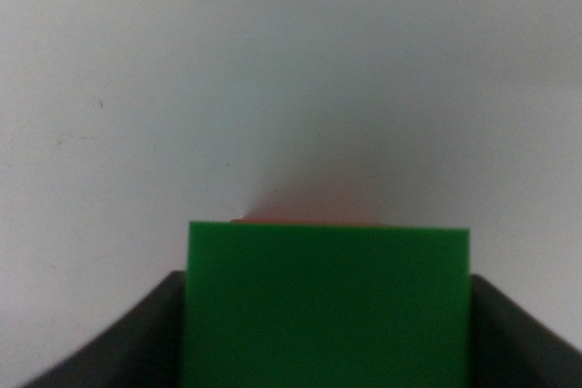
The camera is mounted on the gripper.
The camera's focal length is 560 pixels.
Seen from the gripper's frame, the fingertips reach the green cube at (x=328, y=301) by moving 0 centimetres to the right, 2 centimetres up and 2 centimetres back.
